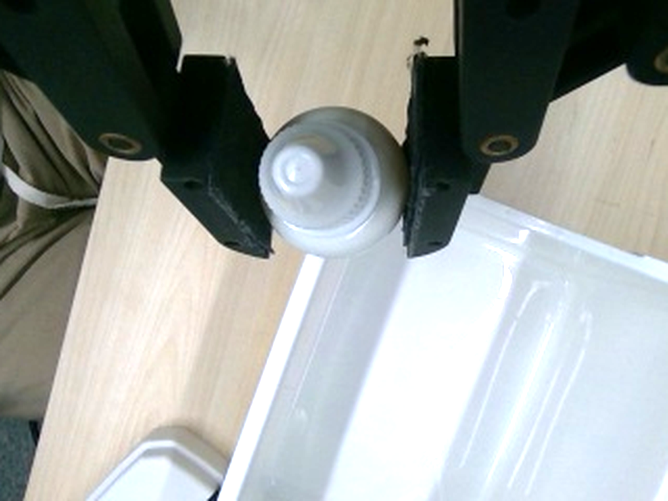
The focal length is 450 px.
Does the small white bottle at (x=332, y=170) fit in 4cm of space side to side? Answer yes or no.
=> yes
